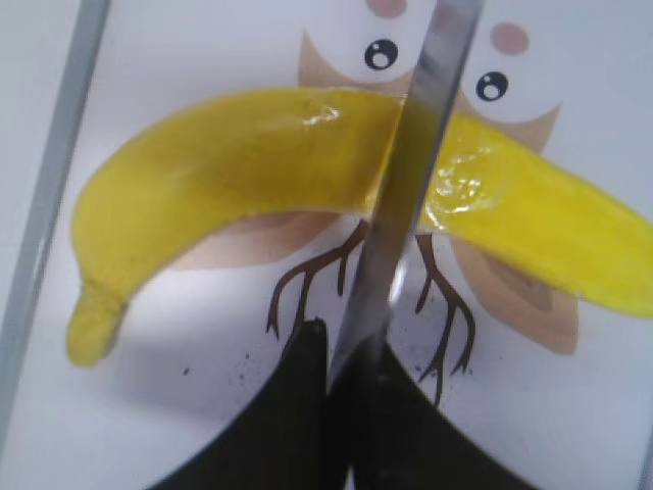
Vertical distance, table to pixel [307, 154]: 3 centimetres
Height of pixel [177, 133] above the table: 3 centimetres
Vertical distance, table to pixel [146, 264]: 2 centimetres
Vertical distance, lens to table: 16 centimetres
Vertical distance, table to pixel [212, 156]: 3 centimetres
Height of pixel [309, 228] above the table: 0 centimetres
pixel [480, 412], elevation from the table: 0 centimetres
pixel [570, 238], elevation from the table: 3 centimetres
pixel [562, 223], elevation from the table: 3 centimetres
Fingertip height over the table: 4 centimetres
